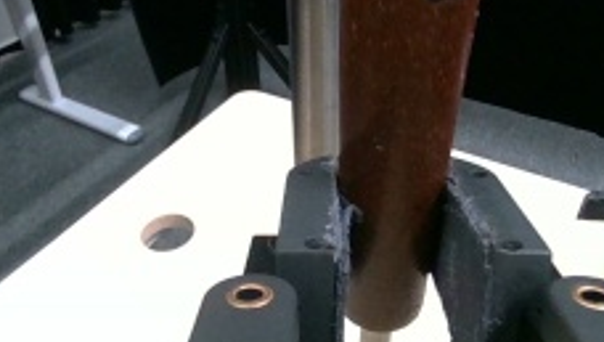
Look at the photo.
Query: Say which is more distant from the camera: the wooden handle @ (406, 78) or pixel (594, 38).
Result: pixel (594, 38)
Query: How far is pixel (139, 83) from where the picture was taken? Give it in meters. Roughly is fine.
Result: 2.27
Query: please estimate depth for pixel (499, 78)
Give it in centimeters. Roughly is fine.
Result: 162
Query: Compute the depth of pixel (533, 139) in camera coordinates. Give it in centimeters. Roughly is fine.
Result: 169
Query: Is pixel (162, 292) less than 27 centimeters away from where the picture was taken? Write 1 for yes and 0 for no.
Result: 0
